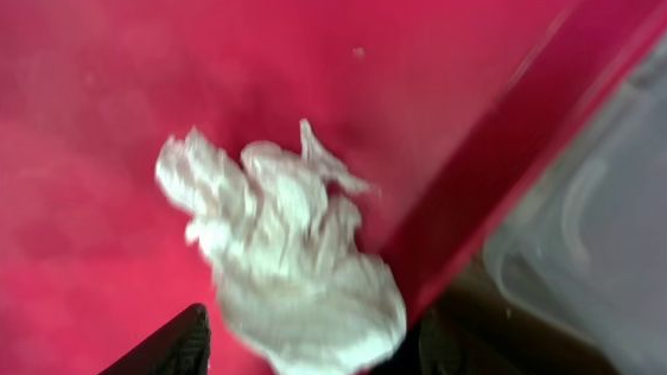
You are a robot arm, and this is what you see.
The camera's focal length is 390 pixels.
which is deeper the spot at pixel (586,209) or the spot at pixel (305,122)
The spot at pixel (586,209).
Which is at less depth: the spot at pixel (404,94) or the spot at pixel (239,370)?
The spot at pixel (404,94).
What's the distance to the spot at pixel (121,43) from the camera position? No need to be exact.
3 in.
